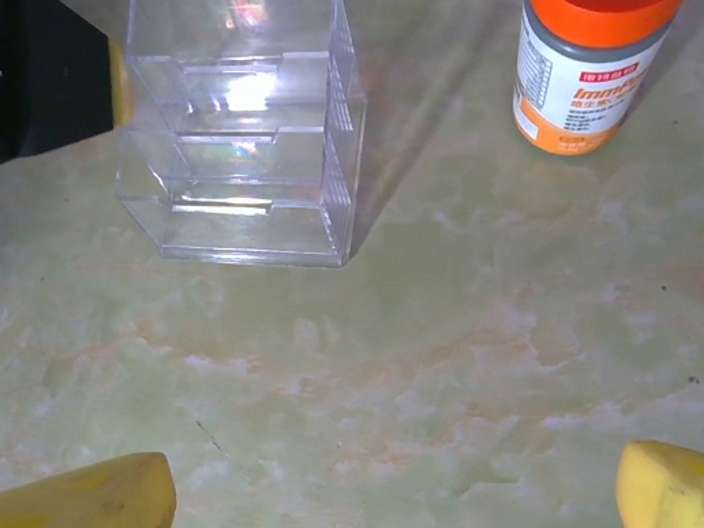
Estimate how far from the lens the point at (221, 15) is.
Approx. 256 mm
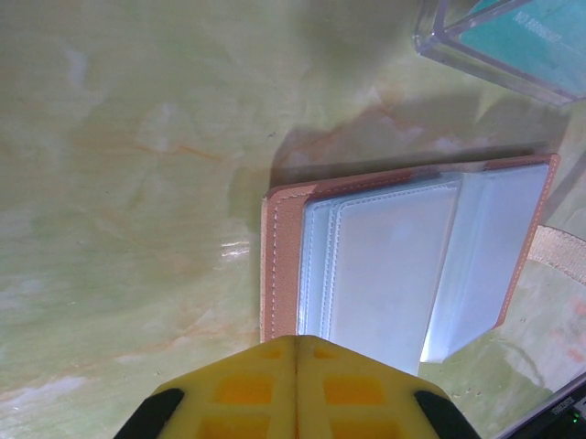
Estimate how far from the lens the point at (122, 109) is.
Approx. 80 mm
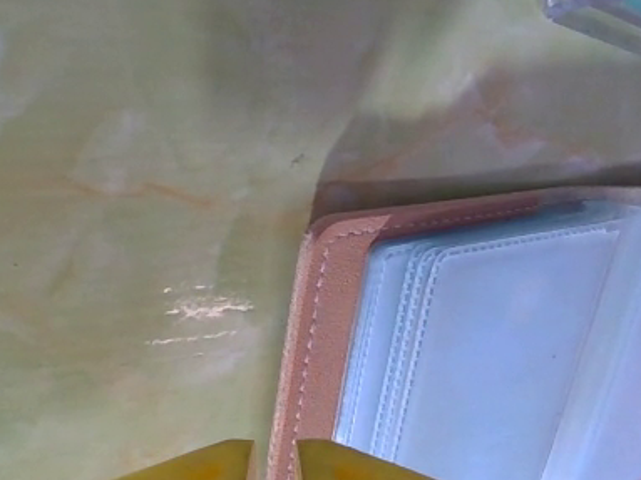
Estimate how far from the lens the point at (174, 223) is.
Approx. 96 mm
